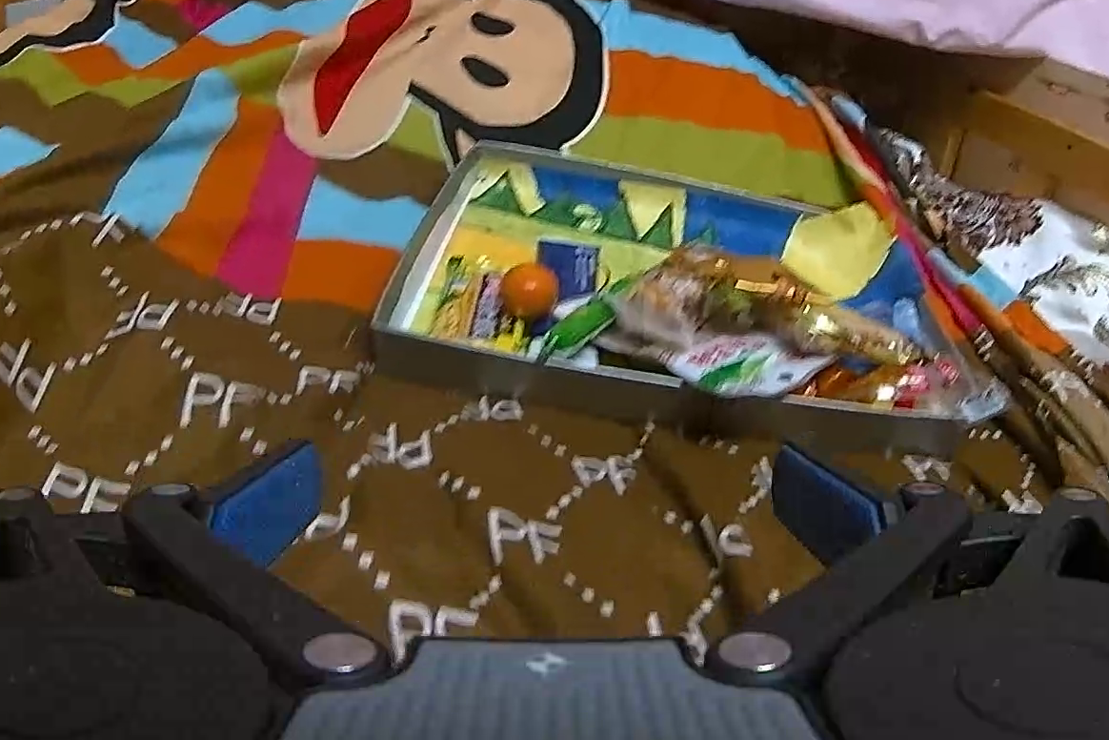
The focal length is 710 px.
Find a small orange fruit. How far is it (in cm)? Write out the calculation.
Location: (529, 289)
Edges: (498, 291), (558, 291)
Size in the image = 558 - 498 = 60 px
Actual size ≈ 3.5 cm
Depth = focal length * actual size / size in the image = 710 * 3.5 / 60 = 41.4 cm
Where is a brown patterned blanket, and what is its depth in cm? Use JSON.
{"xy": [160, 377], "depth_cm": 27.2}
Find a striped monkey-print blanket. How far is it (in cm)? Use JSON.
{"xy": [446, 61], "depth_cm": 62.1}
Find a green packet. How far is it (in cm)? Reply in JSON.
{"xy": [577, 325], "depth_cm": 37.8}
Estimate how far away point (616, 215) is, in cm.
57.0
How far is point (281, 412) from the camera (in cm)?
29.3
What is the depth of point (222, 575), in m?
0.070
